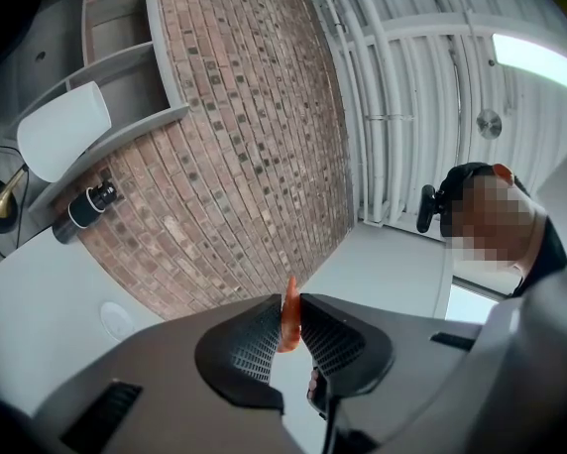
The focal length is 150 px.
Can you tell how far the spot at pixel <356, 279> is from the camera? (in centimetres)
125.5 centimeters

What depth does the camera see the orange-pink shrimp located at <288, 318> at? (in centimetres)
10.5 centimeters

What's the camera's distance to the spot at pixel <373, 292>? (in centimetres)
111.8 centimeters

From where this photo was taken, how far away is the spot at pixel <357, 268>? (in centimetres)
133.6 centimeters

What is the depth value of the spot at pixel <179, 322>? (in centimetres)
6.5 centimeters

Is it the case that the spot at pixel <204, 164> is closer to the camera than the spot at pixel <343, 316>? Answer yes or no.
no

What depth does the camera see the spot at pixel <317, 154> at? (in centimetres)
96.9 centimeters

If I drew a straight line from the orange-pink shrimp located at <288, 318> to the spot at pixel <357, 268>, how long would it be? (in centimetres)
146.1 centimeters

